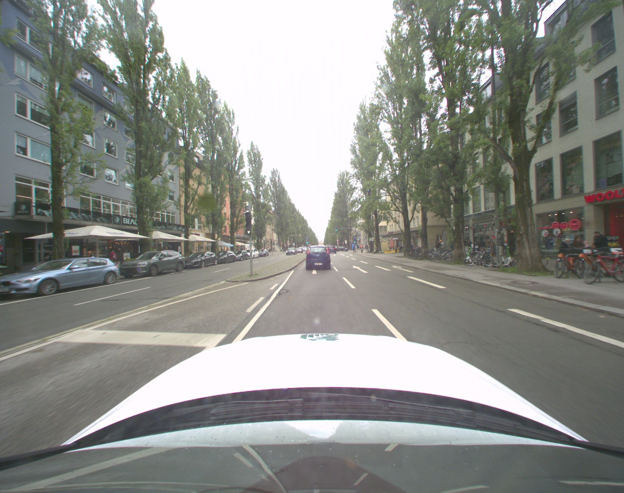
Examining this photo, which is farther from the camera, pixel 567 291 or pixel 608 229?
pixel 608 229

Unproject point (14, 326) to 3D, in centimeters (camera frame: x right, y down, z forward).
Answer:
(-666, 177, 515)

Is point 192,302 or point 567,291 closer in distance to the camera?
point 192,302

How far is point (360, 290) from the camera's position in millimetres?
7973

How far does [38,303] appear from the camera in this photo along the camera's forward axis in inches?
310

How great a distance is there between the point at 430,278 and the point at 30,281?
16.0m

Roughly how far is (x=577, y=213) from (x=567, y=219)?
1.57m

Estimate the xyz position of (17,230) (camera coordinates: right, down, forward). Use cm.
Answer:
(-2128, -104, 1660)

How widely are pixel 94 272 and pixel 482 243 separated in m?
29.1

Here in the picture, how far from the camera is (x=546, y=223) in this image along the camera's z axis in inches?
712

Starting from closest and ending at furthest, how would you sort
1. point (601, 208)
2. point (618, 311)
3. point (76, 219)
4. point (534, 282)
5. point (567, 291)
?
point (618, 311)
point (567, 291)
point (534, 282)
point (601, 208)
point (76, 219)

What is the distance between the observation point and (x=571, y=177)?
16630 mm

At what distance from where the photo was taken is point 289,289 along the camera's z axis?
8.37 metres

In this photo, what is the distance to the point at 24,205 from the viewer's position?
1661cm

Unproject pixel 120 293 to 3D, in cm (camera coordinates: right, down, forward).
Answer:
(-753, 185, 897)

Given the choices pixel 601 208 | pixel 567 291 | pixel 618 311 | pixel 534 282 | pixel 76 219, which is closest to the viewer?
pixel 618 311

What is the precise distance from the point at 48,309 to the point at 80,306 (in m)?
0.71

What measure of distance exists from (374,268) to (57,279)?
1584 cm

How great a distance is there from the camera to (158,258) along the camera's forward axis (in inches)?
617

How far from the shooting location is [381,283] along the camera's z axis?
9525mm

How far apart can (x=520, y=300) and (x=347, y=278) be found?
637 cm

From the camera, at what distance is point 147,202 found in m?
21.2

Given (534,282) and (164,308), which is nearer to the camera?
(164,308)
